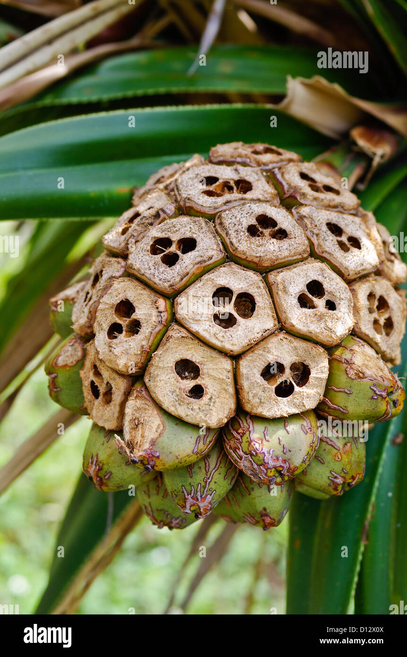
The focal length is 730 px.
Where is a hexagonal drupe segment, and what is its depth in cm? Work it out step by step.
Position in the image: (227, 308)
Edges: (175, 301), (275, 315)
Span in the image = √((275 - 175)² + (315 - 301)²) = 101 px
Physical span ≈ 5.0 cm
Depth = focal length · physical span / span in the image = 730 · 5.0 / 101 = 36.1 cm
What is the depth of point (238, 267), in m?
0.367
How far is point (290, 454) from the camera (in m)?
0.352
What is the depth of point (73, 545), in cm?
51.1
